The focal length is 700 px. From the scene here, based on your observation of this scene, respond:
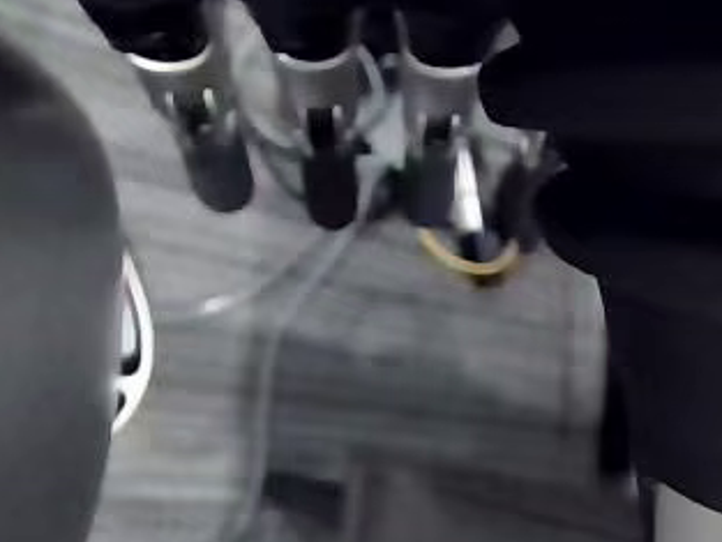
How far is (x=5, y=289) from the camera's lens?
0.496 feet

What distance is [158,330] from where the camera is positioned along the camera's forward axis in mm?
599

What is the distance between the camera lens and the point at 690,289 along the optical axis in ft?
0.223

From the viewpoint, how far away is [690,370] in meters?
0.076

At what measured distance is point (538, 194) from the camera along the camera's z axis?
3.78 inches

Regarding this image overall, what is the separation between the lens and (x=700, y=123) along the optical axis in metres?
0.061

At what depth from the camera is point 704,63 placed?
2.32 inches

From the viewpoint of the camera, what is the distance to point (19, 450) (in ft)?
0.507

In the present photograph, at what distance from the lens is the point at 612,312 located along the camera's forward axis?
0.278ft
